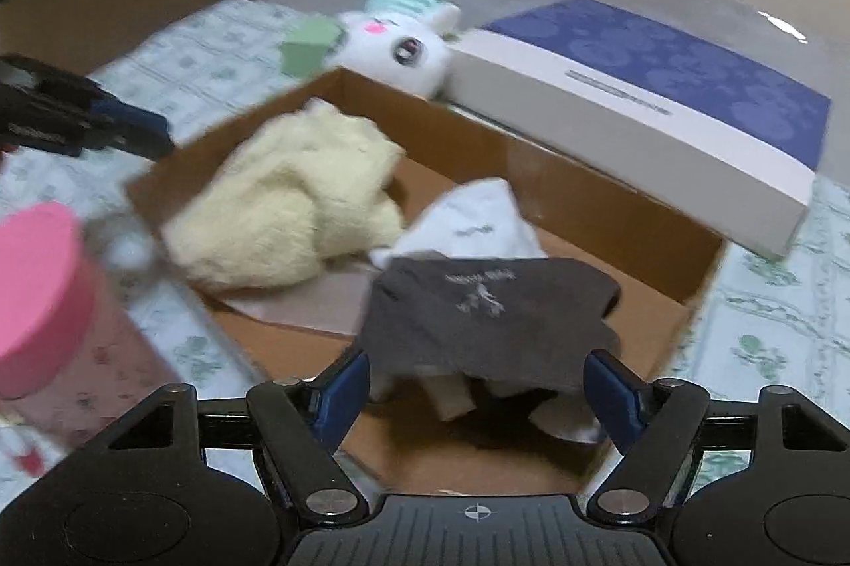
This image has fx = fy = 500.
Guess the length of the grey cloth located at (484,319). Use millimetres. Around 119 mm
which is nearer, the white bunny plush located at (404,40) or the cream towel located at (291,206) The cream towel
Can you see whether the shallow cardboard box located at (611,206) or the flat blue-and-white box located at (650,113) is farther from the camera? The flat blue-and-white box
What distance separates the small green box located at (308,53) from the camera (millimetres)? Around 502 mm
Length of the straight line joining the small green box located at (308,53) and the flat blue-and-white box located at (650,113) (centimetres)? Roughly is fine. Around 37 cm
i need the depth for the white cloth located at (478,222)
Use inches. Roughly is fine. Around 12 in
